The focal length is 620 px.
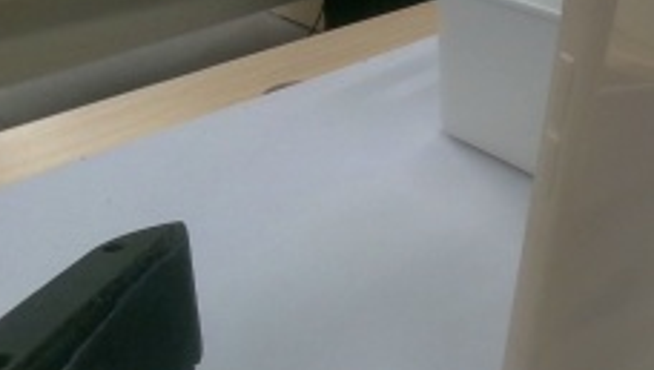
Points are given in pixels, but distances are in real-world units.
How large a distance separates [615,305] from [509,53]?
173mm

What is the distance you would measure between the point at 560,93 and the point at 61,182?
288 millimetres

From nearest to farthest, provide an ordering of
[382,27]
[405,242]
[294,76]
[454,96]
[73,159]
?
[405,242] → [454,96] → [73,159] → [294,76] → [382,27]

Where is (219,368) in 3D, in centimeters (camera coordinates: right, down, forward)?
(-3.9, 6.9, 23.8)

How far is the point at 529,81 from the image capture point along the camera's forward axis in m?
0.29

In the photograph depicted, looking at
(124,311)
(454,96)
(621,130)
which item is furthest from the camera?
(454,96)

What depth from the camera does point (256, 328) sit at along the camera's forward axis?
9.97 inches

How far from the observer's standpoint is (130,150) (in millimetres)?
365

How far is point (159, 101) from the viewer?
0.46 metres

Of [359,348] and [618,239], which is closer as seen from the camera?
[618,239]

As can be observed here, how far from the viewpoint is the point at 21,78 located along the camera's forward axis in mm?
1435

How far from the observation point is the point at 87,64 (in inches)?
61.60

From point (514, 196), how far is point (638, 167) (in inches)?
7.42

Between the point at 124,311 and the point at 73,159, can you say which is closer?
the point at 124,311

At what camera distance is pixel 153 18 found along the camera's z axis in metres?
1.56

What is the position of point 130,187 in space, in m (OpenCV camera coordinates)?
(-0.097, 0.002, 0.335)

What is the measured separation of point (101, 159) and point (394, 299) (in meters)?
0.19

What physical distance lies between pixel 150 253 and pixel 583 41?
0.08m

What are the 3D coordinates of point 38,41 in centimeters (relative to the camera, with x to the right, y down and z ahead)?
(-59.3, -29.9, 142.2)

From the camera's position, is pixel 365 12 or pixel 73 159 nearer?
pixel 73 159

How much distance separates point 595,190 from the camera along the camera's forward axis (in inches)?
5.01

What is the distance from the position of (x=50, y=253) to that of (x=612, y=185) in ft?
0.82

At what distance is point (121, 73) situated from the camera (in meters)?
1.64
